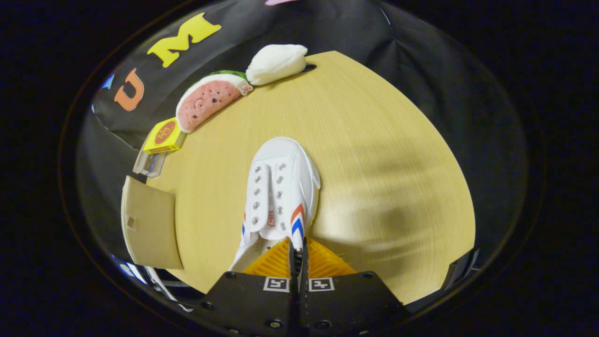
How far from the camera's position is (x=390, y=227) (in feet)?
0.43

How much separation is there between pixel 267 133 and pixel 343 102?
15.6 centimetres

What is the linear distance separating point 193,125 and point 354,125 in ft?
1.58

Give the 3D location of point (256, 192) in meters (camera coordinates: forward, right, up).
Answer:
(0.162, -0.053, -0.027)

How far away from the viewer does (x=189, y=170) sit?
32.9 centimetres

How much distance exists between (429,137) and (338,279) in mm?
226

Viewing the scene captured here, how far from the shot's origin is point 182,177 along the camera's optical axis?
0.33 meters

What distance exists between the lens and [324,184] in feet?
0.60

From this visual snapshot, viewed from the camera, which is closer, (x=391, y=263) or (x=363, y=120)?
(x=391, y=263)

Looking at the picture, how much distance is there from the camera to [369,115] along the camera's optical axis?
209 mm

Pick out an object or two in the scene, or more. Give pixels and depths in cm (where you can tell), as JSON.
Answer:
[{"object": "white shoe", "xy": [280, 191], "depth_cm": 16.1}, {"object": "light wooden table", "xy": [374, 154], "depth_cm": 17.7}, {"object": "small yellow box", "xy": [164, 135]}, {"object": "watermelon slice", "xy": [210, 98], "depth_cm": 32.2}]

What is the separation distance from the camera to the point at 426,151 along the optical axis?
150 mm

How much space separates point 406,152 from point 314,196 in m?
0.14

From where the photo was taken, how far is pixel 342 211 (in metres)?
0.16

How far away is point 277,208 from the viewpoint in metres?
0.15

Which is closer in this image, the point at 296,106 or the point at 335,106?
the point at 335,106

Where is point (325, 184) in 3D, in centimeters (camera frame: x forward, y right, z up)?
(18.3, 2.6, -1.8)

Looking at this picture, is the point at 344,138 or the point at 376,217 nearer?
the point at 376,217
